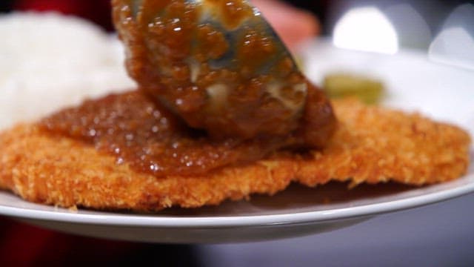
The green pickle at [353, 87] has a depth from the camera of 0.41 metres.
